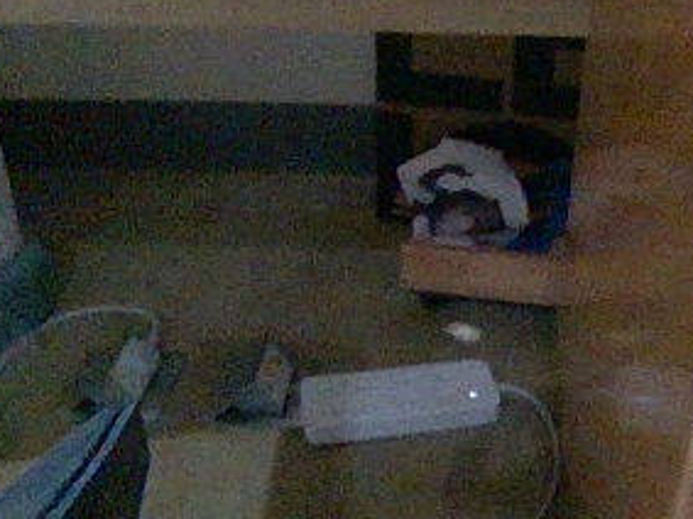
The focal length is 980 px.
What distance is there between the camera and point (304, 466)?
0.943 metres

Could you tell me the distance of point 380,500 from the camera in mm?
917

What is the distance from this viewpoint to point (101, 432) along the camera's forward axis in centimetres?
9.4

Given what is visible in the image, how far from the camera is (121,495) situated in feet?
0.319
